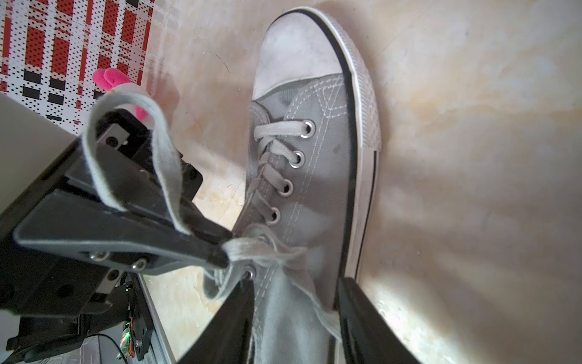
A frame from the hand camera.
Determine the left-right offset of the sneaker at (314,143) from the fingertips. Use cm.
right: 1.1 cm
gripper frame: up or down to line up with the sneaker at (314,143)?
up
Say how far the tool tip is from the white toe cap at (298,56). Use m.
approx. 0.119 m
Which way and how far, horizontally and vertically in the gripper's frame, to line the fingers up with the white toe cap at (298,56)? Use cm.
right: 0.2 cm / up: 9.4 cm
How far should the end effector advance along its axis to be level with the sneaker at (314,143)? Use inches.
approx. 1.8 in
